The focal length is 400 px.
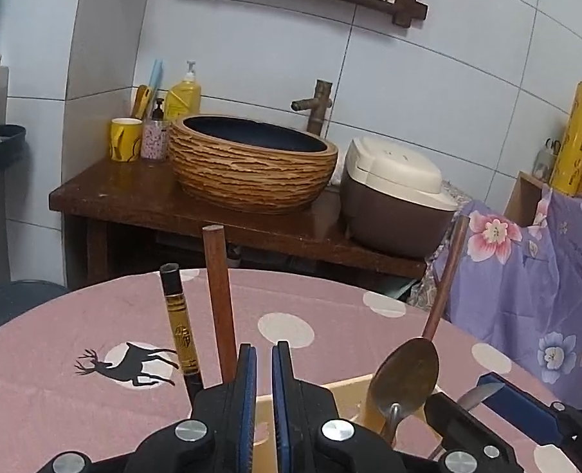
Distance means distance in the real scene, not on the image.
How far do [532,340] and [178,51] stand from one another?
3.870 ft

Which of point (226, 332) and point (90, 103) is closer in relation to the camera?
point (226, 332)

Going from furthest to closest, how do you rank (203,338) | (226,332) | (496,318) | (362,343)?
(496,318) → (362,343) → (203,338) → (226,332)

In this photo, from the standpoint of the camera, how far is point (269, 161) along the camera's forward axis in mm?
721

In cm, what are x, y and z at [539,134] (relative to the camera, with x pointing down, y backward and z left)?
(-35.8, -114.0, -86.4)

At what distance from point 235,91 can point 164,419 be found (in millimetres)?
951

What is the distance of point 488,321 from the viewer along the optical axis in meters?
0.750

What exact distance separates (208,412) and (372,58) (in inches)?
44.71

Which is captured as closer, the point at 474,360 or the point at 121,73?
the point at 474,360

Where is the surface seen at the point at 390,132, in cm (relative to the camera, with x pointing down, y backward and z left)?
(-31.4, -113.5, -30.0)

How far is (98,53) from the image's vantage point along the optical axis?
2.485 ft

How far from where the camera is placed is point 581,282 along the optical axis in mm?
821

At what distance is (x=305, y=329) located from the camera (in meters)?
0.490

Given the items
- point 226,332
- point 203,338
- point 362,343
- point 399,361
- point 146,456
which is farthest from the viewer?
point 362,343

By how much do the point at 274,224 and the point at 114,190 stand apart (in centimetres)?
34.7

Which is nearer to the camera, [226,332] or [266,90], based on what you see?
[226,332]

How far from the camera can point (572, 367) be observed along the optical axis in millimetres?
738

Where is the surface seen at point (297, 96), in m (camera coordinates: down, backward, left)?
(-0.400, -1.083, -0.022)

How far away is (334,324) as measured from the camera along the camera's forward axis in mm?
512

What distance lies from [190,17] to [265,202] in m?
0.631

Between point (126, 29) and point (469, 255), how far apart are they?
39.41 inches

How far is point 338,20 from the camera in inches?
39.18

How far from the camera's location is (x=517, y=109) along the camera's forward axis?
1106mm
